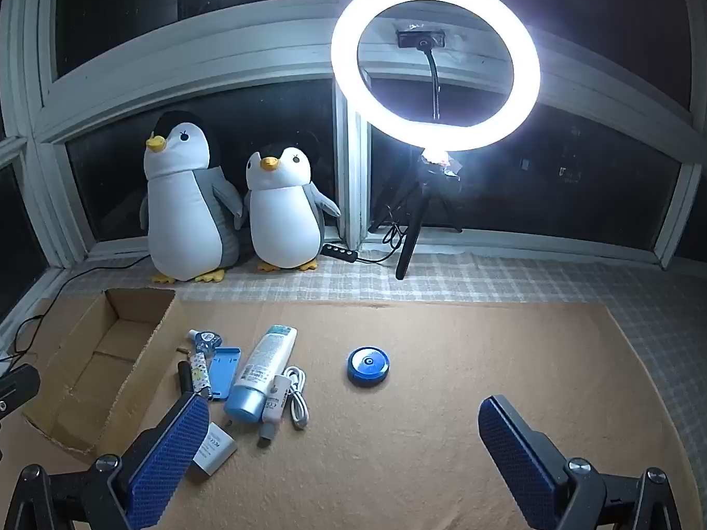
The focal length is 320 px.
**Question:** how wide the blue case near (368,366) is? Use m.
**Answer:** 0.05 m

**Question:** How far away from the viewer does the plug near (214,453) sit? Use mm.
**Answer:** 277 mm

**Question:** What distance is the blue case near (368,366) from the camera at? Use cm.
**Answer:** 37 cm

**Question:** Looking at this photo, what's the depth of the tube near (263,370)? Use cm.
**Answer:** 35 cm

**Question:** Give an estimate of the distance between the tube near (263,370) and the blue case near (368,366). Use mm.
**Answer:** 123 mm

